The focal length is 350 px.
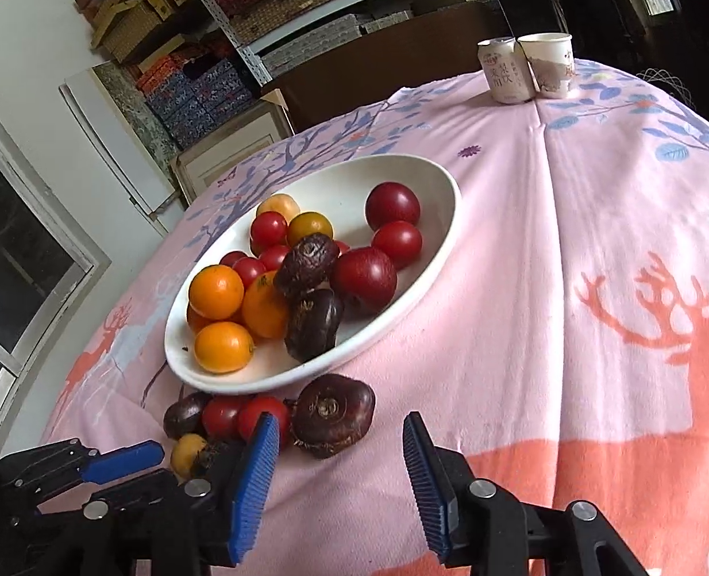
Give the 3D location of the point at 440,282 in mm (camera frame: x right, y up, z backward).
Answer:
(54, 4, -218)

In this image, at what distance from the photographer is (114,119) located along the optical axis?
1.22 meters

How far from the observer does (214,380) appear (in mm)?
211

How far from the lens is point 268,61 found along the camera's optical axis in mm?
1170

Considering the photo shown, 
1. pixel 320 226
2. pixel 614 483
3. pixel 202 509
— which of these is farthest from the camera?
pixel 320 226

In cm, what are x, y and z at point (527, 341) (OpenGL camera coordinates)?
(8.6, -2.4, -15.8)

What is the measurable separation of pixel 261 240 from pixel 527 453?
235 mm

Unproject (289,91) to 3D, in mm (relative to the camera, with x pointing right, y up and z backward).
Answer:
(-239, 770, -1205)

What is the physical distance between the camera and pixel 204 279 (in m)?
0.22

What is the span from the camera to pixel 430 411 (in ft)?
0.52

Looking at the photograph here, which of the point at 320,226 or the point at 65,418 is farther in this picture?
the point at 65,418

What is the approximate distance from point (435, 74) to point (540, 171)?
100.8 cm

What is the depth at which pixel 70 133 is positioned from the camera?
1.05m

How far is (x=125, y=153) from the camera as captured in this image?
1.30 meters

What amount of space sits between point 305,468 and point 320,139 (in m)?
0.57

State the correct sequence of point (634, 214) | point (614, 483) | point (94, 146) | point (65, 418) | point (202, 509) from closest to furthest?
point (202, 509) < point (614, 483) < point (634, 214) < point (65, 418) < point (94, 146)

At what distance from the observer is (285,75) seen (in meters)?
1.17

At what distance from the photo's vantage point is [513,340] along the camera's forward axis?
0.16 metres

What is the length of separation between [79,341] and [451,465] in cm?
142.1

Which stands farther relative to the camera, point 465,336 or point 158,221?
point 158,221

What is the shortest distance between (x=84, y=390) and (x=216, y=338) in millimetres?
308

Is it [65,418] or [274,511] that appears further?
[65,418]

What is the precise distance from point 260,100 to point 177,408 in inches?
52.89
